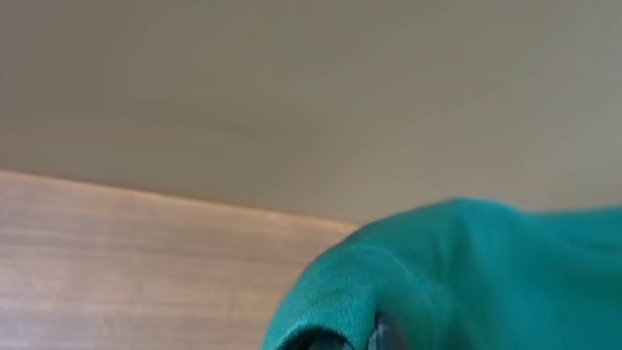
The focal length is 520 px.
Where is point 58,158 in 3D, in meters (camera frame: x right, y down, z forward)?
(-0.319, -0.022, 0.699)

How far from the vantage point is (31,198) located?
0.689 m

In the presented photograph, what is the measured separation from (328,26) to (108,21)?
0.234m

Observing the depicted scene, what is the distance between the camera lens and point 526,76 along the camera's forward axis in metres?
0.612

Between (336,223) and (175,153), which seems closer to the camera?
(175,153)

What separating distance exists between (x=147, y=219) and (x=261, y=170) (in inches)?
6.23

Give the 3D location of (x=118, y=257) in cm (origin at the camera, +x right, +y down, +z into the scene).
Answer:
(-22.8, 9.8, 65.2)

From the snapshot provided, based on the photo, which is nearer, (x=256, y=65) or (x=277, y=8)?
(x=277, y=8)

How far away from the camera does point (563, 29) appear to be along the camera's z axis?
0.567m

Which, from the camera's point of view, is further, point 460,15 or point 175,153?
point 175,153

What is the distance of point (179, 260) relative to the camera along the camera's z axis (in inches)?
26.28

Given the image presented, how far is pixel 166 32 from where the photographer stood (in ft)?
1.897

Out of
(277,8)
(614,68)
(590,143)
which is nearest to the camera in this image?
(277,8)

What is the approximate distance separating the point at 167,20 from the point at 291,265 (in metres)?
0.341

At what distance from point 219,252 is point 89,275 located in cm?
15.0

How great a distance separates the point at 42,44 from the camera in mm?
589

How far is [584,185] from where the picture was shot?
2.422 ft

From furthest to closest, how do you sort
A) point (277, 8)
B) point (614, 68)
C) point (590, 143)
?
point (590, 143) > point (614, 68) > point (277, 8)

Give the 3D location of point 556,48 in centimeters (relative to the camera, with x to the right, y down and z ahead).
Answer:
(29.2, -15.0, 58.5)

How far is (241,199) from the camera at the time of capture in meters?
0.752

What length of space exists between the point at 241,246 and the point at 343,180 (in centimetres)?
16.2

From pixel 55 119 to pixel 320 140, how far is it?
0.321 m

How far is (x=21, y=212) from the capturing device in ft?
2.196
